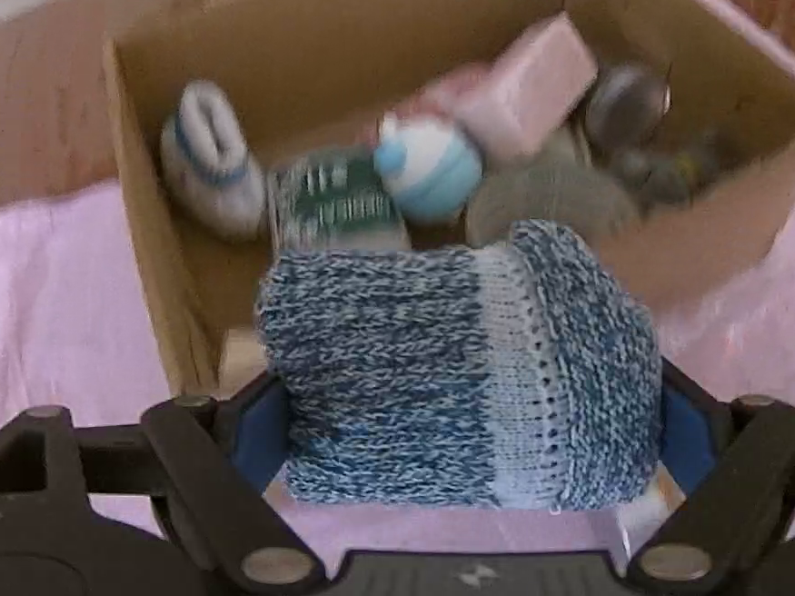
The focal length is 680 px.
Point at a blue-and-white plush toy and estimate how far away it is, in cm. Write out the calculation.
Location: (431, 171)
Endpoints: (373, 159), (478, 182)
Apparent span = √((478 − 373)² + (182 − 159)²) = 107 px
True span ≈ 4.9 cm
Distance = focal length × true span ÷ apparent span = 680 × 4.9 ÷ 107 = 31.1 cm
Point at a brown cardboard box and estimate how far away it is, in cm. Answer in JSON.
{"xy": [310, 55], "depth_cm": 36.4}
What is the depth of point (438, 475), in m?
0.118
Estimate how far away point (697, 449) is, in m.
0.105
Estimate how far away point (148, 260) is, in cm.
20.6
